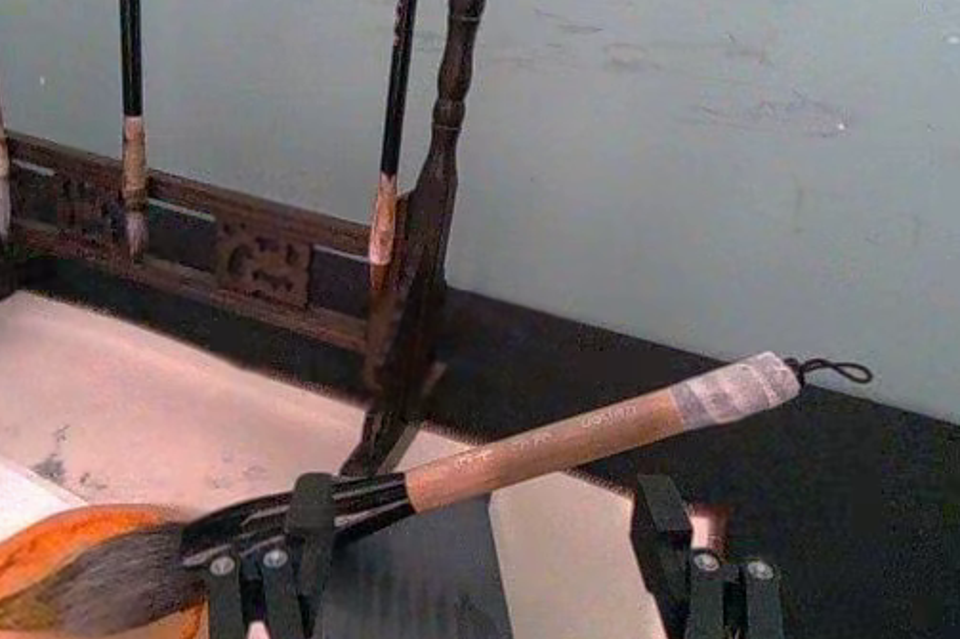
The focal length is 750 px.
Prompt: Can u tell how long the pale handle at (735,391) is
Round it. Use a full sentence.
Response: Based on the photo, the length of the pale handle at (735,391) is estimated at 4 inches.

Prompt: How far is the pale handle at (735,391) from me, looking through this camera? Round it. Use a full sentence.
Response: Measured from the camera, the pale handle at (735,391) is 8 inches away.

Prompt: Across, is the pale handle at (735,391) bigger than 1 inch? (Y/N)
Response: N

